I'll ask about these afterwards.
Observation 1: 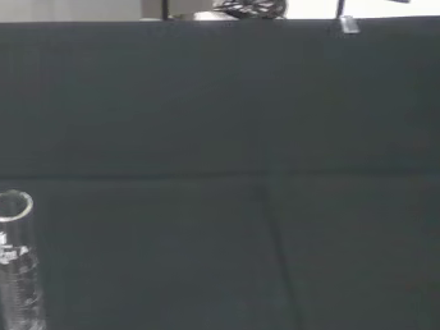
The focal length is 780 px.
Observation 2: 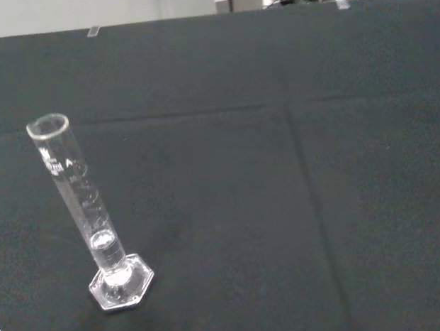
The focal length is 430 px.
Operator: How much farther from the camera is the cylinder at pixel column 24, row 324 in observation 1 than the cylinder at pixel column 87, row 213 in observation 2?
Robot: 14.0 cm.
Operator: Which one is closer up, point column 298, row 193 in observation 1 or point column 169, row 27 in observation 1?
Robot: Point column 298, row 193 in observation 1.
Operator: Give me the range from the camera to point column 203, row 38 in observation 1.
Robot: 101.8 cm.
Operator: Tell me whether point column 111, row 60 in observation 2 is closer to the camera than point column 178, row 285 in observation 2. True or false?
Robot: False.
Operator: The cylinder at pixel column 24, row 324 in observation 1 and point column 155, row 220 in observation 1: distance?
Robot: 25.0 cm.
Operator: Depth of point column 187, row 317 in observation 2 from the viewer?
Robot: 39.5 cm.
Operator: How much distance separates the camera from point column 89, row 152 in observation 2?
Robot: 58.7 cm.
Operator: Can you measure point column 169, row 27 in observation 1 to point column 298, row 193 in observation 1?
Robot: 36.3 cm.
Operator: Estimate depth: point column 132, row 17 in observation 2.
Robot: 175.4 cm.
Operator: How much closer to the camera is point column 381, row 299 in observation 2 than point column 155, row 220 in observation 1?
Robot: 34.5 cm.
